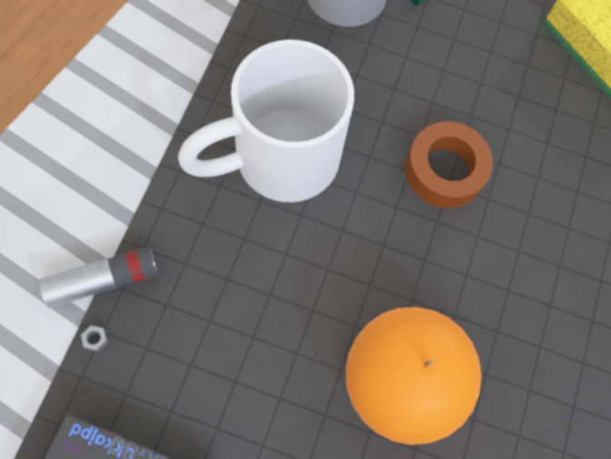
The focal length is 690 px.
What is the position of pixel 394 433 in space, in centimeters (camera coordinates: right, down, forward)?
(4.6, 10.6, 36.0)

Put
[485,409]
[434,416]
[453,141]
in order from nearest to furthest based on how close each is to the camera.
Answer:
[434,416] < [485,409] < [453,141]

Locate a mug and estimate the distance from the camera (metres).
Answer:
[282, 109], 0.467 metres

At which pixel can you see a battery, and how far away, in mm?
[97,277], 407 mm

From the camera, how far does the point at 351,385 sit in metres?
0.37

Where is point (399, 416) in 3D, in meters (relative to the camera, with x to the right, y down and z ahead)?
(0.048, 0.095, 0.351)

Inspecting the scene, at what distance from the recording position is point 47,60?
135.7 cm

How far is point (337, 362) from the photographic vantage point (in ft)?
1.36

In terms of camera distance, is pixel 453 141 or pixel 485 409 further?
pixel 453 141

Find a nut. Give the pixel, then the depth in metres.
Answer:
[91, 331], 0.409 metres

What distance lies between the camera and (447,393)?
0.35 metres

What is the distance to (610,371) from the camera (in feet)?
1.39

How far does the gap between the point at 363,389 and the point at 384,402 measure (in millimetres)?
14

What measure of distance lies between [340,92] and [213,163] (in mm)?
89

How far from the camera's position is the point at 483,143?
0.45 metres

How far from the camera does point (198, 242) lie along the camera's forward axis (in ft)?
1.43

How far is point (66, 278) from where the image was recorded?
1.332ft

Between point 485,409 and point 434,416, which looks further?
point 485,409

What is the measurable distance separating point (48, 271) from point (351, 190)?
19.5 centimetres

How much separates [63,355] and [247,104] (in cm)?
18.5
